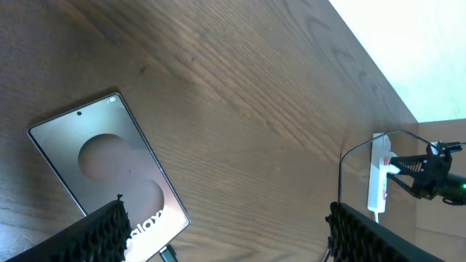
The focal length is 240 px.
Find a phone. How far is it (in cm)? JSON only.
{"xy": [91, 143], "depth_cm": 20.9}
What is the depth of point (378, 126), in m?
0.68
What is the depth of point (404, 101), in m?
0.85
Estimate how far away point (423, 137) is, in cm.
92.3
